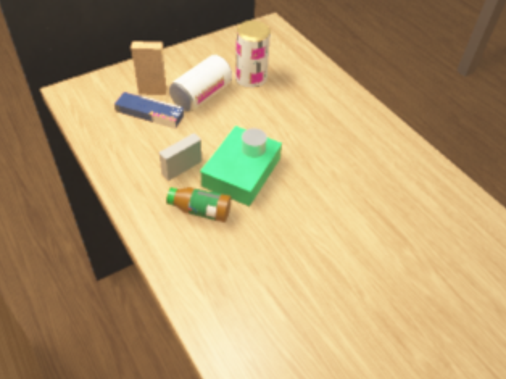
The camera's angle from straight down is 40 degrees.
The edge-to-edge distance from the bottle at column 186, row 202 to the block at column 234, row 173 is 1.5 centimetres.
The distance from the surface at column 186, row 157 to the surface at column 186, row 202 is 10.1 centimetres.
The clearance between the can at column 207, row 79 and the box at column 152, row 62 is 2.4 centimetres.
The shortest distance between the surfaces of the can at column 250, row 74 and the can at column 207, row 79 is 1.7 centimetres.
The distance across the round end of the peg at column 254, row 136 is 4.2 centimetres.
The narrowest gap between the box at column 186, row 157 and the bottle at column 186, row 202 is 3.7 centimetres.
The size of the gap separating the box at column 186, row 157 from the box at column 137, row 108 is 7.9 centimetres.
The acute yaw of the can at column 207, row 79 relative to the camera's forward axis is 35 degrees.
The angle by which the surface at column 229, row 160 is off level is 0 degrees.
